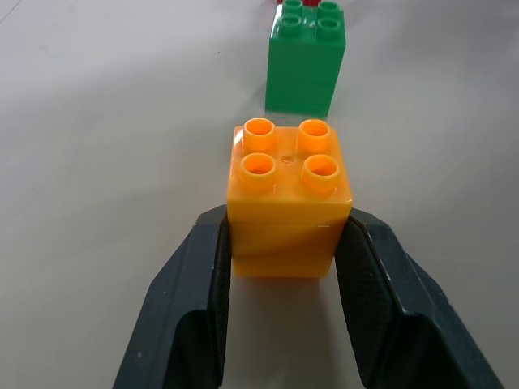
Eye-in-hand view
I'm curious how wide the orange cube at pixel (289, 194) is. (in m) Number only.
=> 0.031
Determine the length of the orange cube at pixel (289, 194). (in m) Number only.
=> 0.046
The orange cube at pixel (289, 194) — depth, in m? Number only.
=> 0.082
